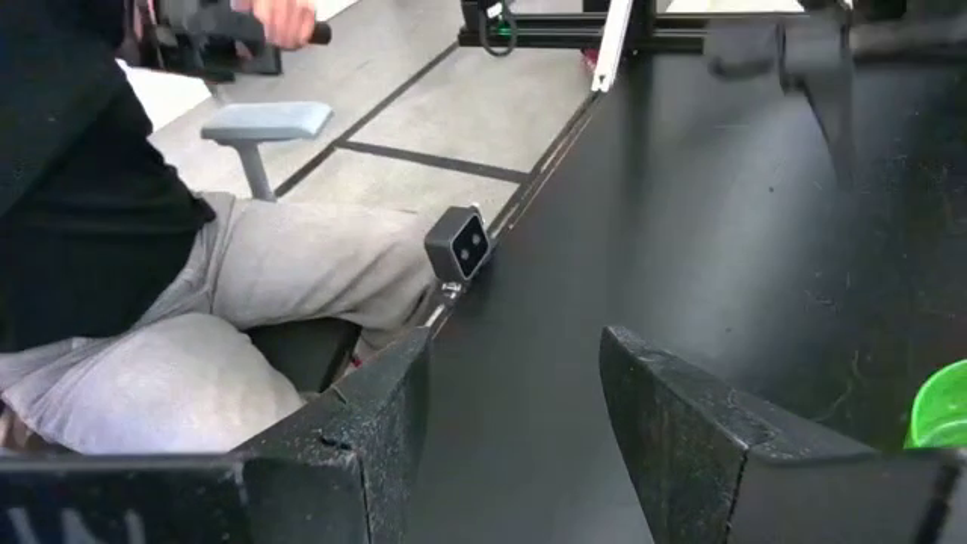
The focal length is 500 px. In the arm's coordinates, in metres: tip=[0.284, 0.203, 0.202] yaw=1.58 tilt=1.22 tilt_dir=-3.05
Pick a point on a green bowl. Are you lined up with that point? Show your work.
Green bowl: pixel (939, 417)
Spot straight below the gripper: below the image
Error right in the image: about 0.186 m
Error up in the image: about 0.069 m
Image right, in the arm's axes = (cos(yaw), sin(yaw)) = (cos(1.58), sin(1.58)) = (-0.009, 1.000)
Image up, in the arm's axes = (-sin(yaw), cos(yaw)) = (-1.000, -0.009)
Move = error right * image right + error up * image up = 0.186 * (-0.009, 1.000) + 0.069 * (-1.000, -0.009) = (-0.071, 0.185) m
Goal = tip + move = (0.284, 0.203) + (-0.071, 0.185) = (0.213, 0.388) m
Length of the move = sqrt((-0.071)^2 + 0.185^2) = 0.198 m
Lined up (within 0.02 m)? 0.198 >= 0.02, so no
